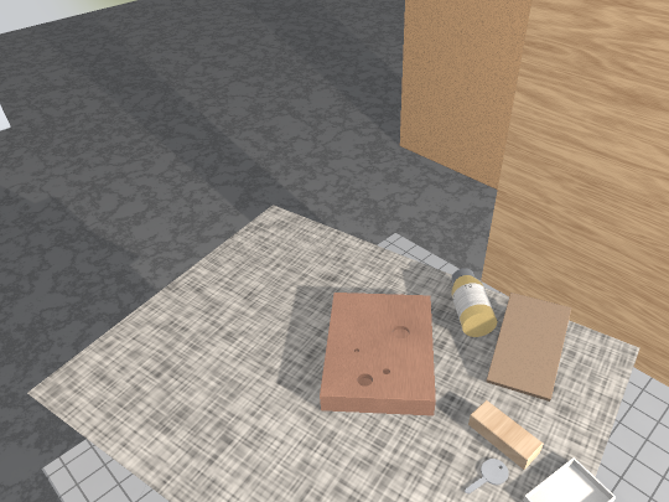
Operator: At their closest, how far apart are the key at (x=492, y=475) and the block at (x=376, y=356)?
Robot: ~0.072 m
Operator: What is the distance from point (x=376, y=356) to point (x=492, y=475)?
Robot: ~0.175 m
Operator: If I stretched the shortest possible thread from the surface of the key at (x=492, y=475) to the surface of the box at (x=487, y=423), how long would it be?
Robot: ~0.010 m
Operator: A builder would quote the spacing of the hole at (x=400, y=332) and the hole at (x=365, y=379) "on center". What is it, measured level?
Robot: ~0.082 m
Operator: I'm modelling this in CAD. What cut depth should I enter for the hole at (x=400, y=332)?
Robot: ~0.005 m
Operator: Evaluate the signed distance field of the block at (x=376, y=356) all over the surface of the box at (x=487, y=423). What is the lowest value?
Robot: ~0.038 m
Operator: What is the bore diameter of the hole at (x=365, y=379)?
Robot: ~0.017 m
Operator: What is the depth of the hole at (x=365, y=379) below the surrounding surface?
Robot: ~0.008 m
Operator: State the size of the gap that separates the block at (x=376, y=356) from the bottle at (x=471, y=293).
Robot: ~0.030 m
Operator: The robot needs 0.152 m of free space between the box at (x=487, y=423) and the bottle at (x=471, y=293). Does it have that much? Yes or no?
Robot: no
